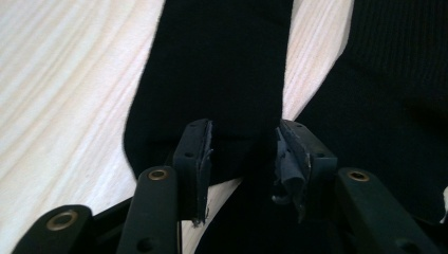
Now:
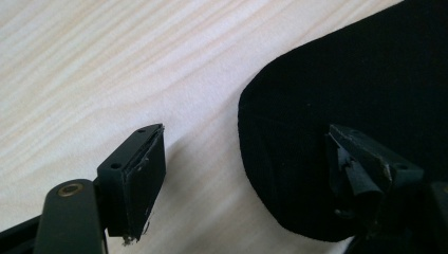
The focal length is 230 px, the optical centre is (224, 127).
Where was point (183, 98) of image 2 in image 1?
[13, 193]
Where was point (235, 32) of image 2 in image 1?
[49, 111]
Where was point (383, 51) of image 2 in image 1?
[182, 83]
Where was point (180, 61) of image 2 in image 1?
[2, 158]
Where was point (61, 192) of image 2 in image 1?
on the gripper
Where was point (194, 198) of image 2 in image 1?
out of view
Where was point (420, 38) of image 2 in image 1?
[209, 62]
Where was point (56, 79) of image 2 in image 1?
out of view
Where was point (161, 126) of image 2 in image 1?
on the gripper
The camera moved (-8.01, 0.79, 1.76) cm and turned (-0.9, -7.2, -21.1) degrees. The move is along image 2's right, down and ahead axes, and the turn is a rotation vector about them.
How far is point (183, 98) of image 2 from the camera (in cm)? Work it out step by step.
In image 1: (13, 193)
Lens distortion: small
Corrected for the turn = (13, 193) rotated by (0.9, 7.2, 21.1) degrees = (53, 116)
Parallax in x = 53 - 183 = -130 px
Pixels from centre = 53 - 224 = -171 px
Depth = (focal length · move right - pixels from centre · move ahead) / parallax = (230 · (-8.01) - (-171) · 1.76) / (-130) = (-1842.3 - (-300.96)) / (-130) = -1541.34 / (-130) = 11.9 cm
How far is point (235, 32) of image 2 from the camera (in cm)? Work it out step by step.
In image 1: (49, 111)
Lens distortion: small
Corrected for the turn = (49, 111) rotated by (0.9, 7.2, 21.1) degrees = (106, 56)
Parallax in x = 106 - 235 = -129 px
Pixels from centre = 106 - 224 = -118 px
Depth = (focal length · move right - pixels from centre · move ahead) / parallax = (230 · (-8.01) - (-118) · 1.76) / (-129) = (-1842.3 - (-207.68)) / (-129) = -1634.62 / (-129) = 12.7 cm
